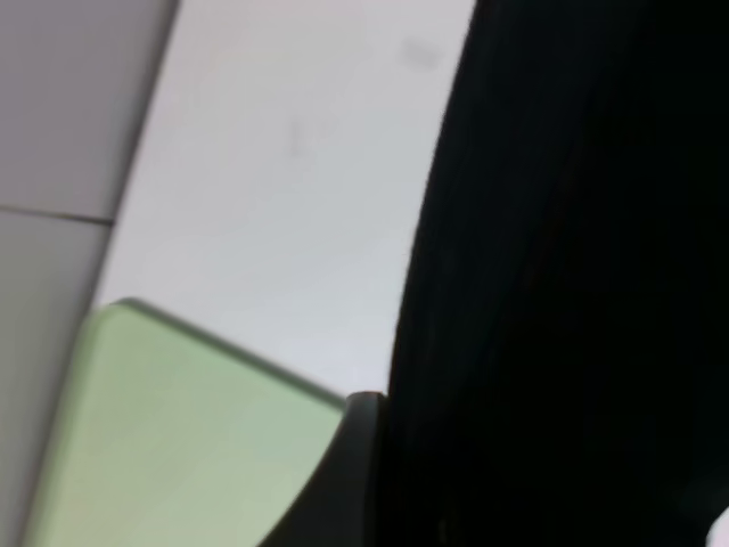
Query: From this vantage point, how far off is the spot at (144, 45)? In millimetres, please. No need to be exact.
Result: 564 mm or so.
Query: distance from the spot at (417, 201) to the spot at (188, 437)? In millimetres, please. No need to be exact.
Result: Just about 261 mm.
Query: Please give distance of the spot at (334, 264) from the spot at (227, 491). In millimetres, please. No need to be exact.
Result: 193 mm or so.
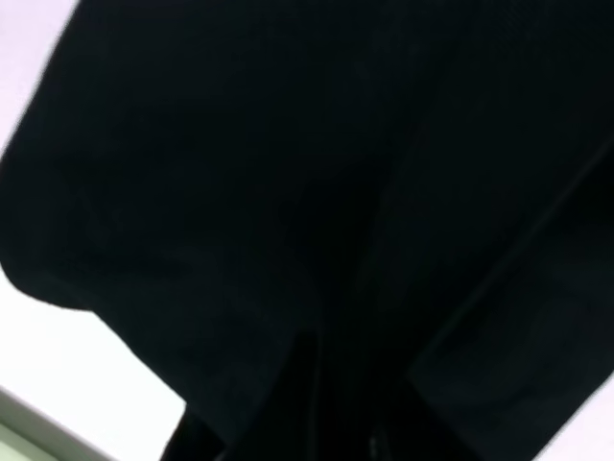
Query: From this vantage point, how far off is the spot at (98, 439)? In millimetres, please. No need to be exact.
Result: 258 mm or so.
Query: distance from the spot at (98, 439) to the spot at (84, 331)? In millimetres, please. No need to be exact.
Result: Just about 50 mm.
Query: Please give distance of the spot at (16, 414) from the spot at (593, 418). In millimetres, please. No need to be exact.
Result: 237 mm or so.
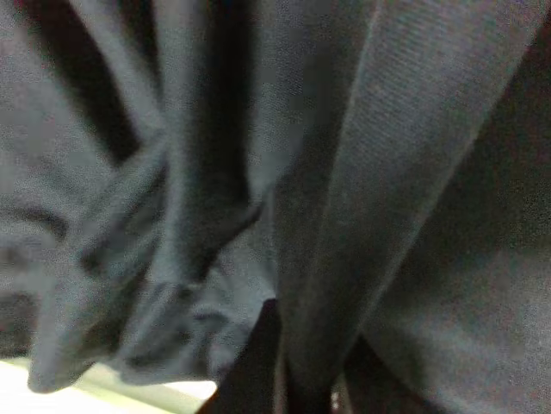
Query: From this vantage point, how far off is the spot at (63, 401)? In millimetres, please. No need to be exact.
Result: 261 mm or so.
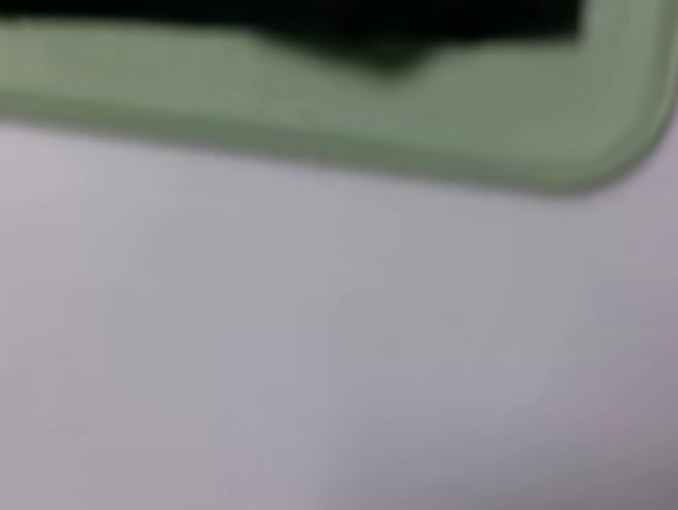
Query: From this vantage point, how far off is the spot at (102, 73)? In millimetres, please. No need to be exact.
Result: 352 mm or so.
